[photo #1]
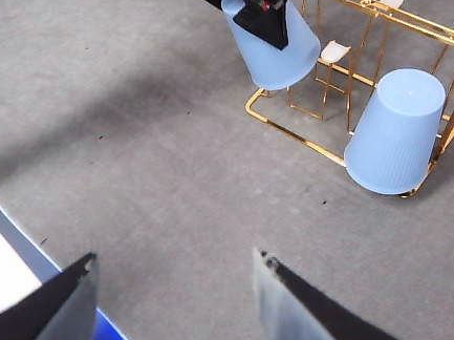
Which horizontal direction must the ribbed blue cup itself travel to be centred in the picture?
left

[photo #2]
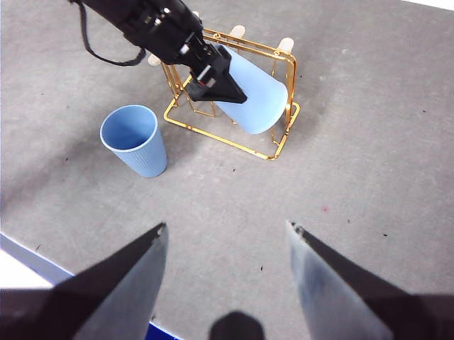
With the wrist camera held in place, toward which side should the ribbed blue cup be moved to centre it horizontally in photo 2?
right

